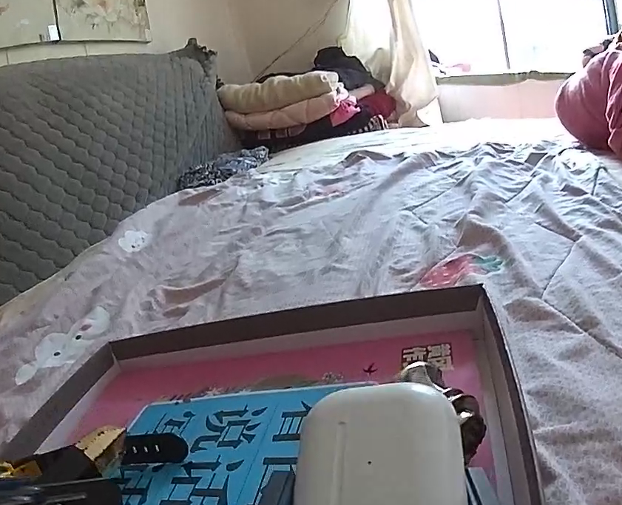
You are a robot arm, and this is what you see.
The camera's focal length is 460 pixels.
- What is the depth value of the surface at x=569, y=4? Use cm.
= 272.1
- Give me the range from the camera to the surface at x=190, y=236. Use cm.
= 71.9
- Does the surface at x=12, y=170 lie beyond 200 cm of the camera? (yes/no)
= No.
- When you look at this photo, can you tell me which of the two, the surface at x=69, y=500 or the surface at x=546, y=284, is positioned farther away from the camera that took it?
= surface at x=546, y=284
